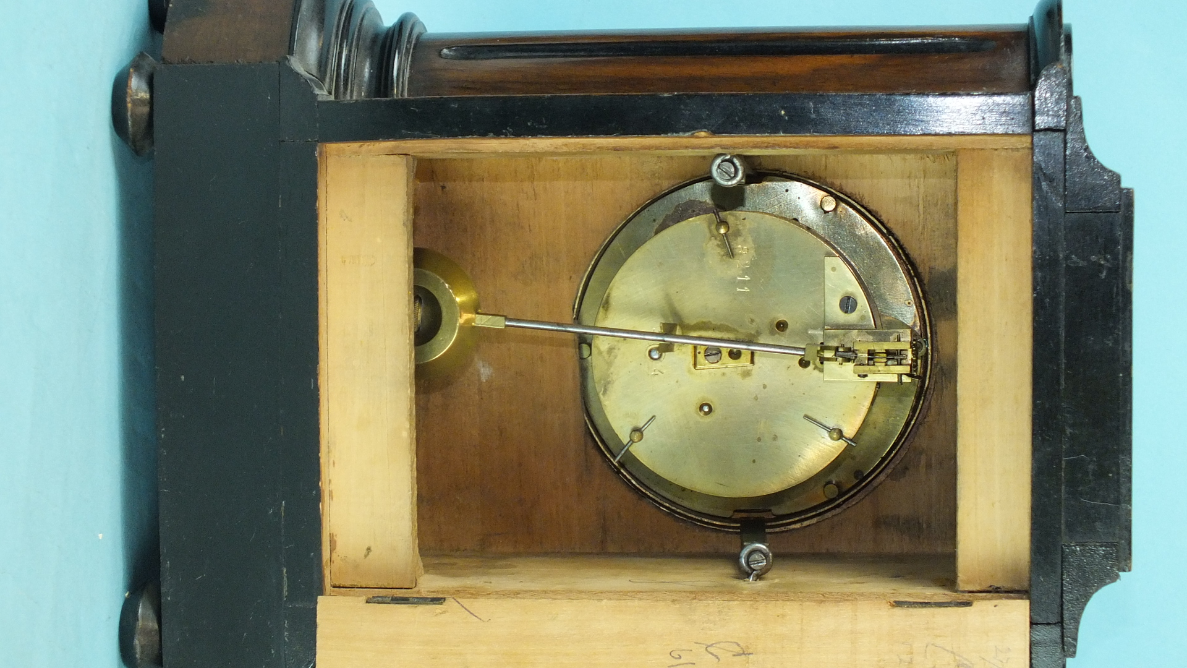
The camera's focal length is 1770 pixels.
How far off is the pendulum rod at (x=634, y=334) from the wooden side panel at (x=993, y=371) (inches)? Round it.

Just about 5 inches.

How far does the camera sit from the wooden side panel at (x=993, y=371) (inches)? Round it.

20 inches from the camera.

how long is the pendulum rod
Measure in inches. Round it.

around 5 inches

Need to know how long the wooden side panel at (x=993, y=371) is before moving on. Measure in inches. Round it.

It measures roughly 5 inches.

